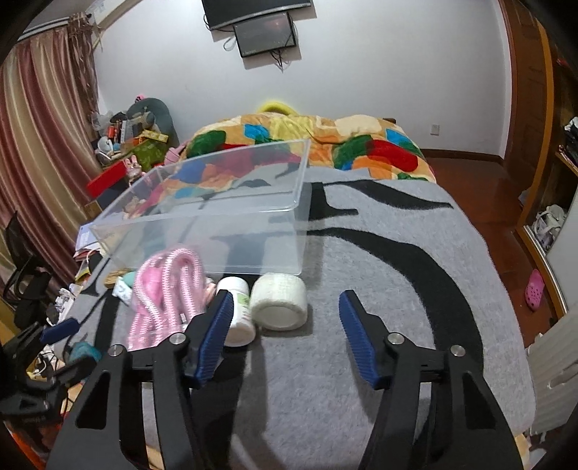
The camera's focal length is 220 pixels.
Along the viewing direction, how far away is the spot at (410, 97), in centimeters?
Close to 124.6 cm.
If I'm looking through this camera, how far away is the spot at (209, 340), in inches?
Its depth is about 3.0 in.
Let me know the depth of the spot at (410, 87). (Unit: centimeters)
Roughly 118.7 cm from the viewpoint.
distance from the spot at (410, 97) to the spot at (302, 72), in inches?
I get 33.2 in.
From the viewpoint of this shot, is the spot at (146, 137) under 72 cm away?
no
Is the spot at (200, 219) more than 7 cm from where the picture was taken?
yes
